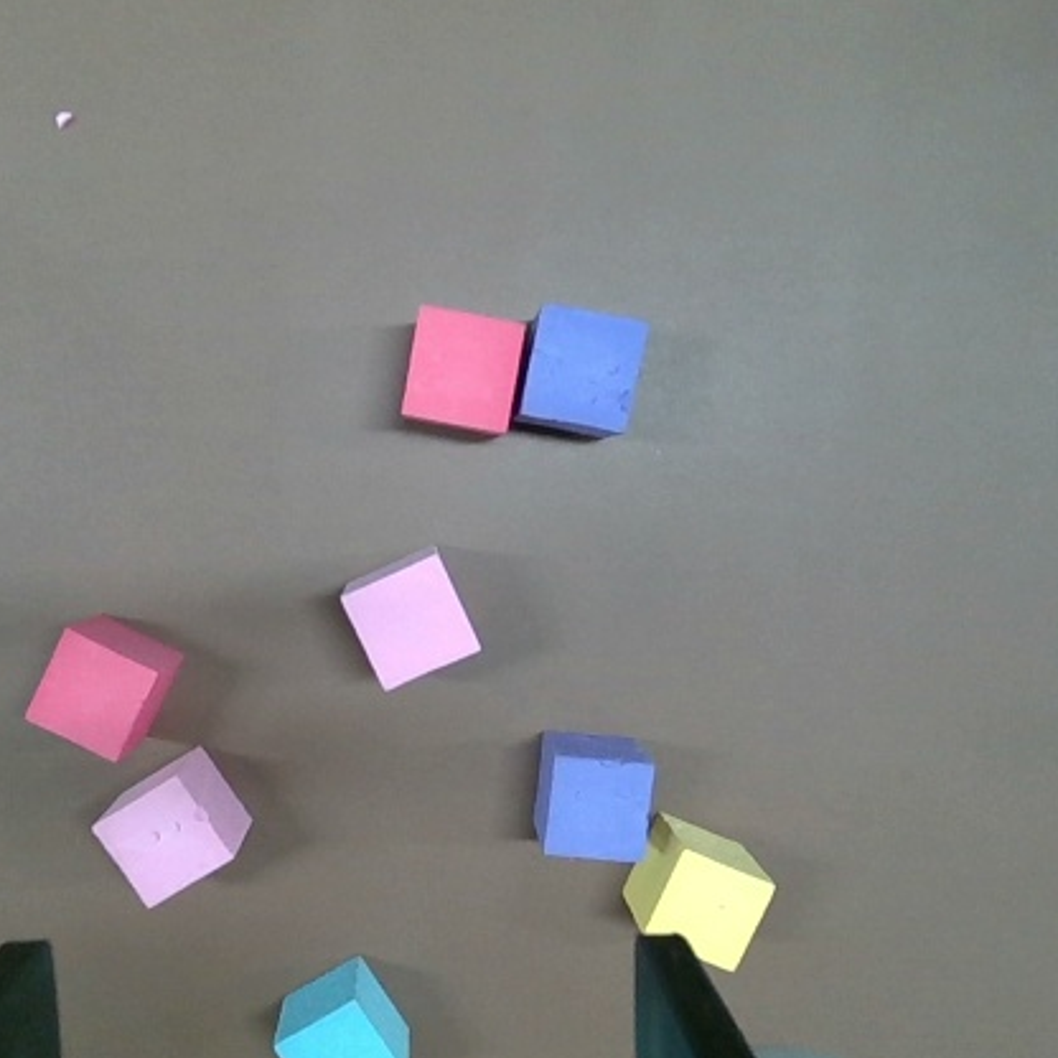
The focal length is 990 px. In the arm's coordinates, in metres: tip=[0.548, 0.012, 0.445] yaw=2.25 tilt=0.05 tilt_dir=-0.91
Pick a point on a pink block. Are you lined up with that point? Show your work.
Pink block: at (408, 619)
Where the gripper would land: (418, 619)
Gap right in the image ≈ -0.006 m
Gap up in the image ≈ 0.001 m
Image right, in the arm's axes = (cos(yaw), sin(yaw)) = (cos(2.25), sin(2.25)) = (-0.628, 0.778)
Image up, in the arm's axes = (-sin(yaw), cos(yaw)) = (-0.778, -0.628)
Move = gap right * image right + gap up * image up = -0.006 * (-0.628, 0.778) + 0.001 * (-0.778, -0.628) = (0.003, -0.005) m
New position = tip + move = (0.548, 0.012) + (0.003, -0.005) = (0.551, 0.007) m
Length of the move = sqrt(0.003^2 + (-0.005)^2) = 0.006 m
Lined up (within 0.02 m)? 0.006 < 0.02, so yes
